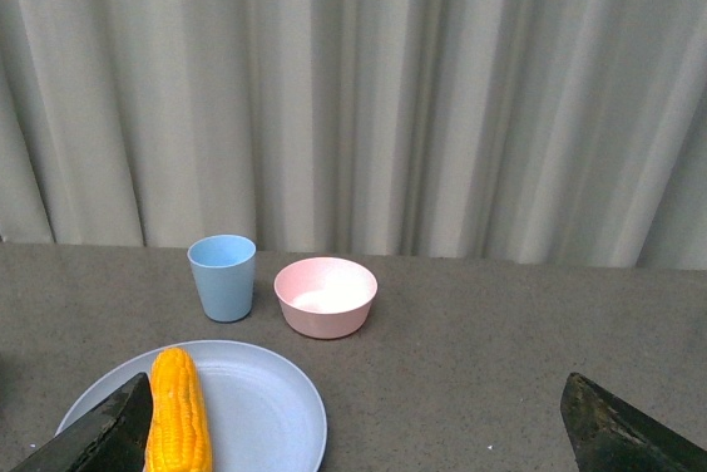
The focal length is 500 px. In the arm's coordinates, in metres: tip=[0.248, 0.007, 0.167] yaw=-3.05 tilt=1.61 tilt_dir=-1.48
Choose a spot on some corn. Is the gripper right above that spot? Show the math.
Corn: pixel (178, 424)
Where the gripper would land: below the image
Offset right in the image ≈ -0.114 m
Offset up in the image ≈ 0.214 m
Image right, in the arm's axes = (cos(yaw), sin(yaw)) = (cos(-3.05), sin(-3.05)) = (-0.996, -0.091)
Image up, in the arm's axes = (-sin(yaw), cos(yaw)) = (0.091, -0.996)
Move = offset right × image right + offset up × image up = -0.114 × (-0.996, -0.091) + 0.214 × (0.091, -0.996) = (0.133, -0.203) m
New position = tip + move = (0.248, 0.007) + (0.133, -0.203) = (0.381, -0.196) m
Length of the move = √(0.133² + (-0.203)²) = 0.243 m
Lined up (within 0.02 m)? 0.243 ≥ 0.02, so no
